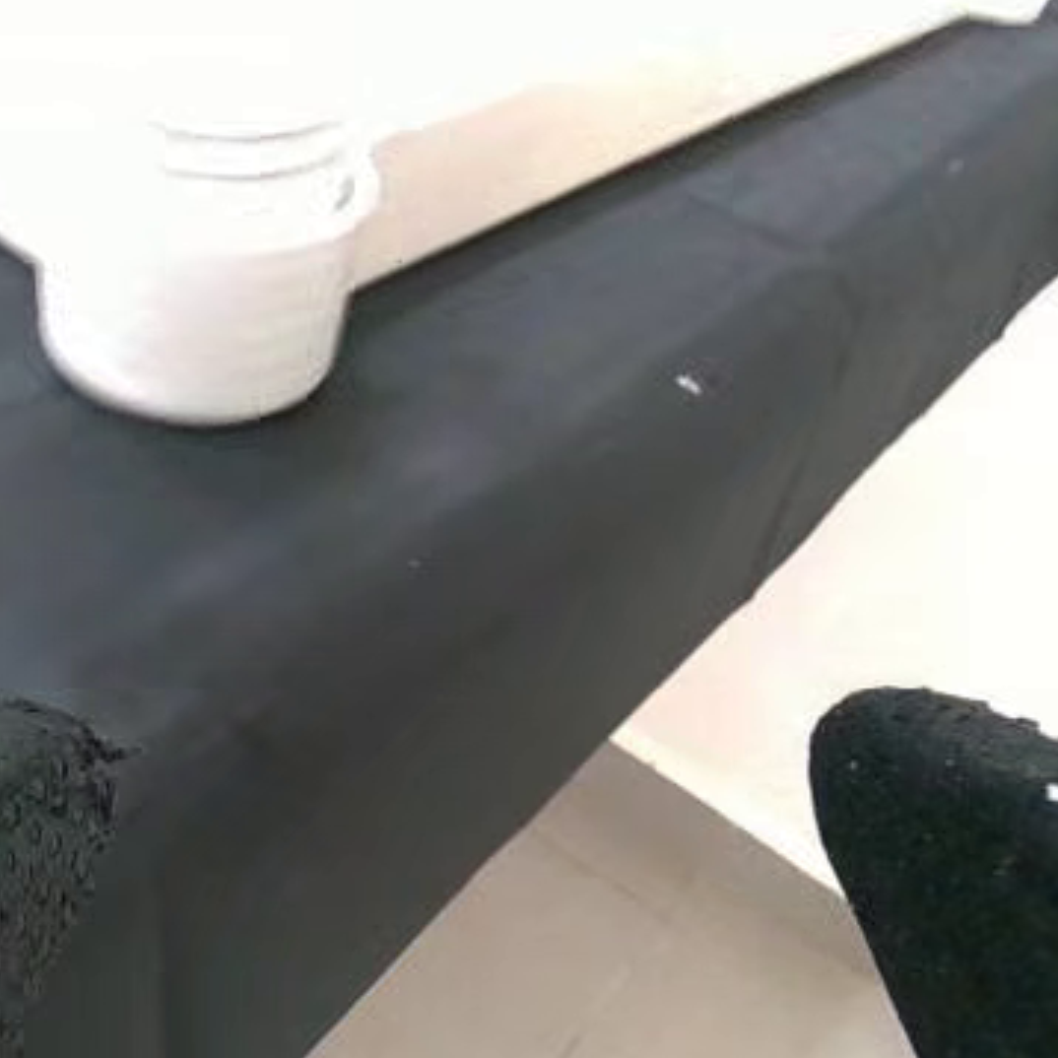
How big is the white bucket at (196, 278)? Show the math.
Actual size ≈ 4.9 cm
Edges: (160, 416), (238, 125)
Apparent size = √((238 - 160)² + (416 - 125)²) = 301 px
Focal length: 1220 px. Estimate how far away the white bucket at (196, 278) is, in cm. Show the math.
Depth = focal length × actual size / apparent size = 1220 × 4.9 / 301 = 19.9 cm
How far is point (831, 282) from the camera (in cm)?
32.0
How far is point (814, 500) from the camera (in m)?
0.377
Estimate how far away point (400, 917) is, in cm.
25.0
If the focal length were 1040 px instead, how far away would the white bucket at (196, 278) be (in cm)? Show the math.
Depth = focal length × actual size / apparent size = 1040 × 4.9 / 301 = 16.9 cm
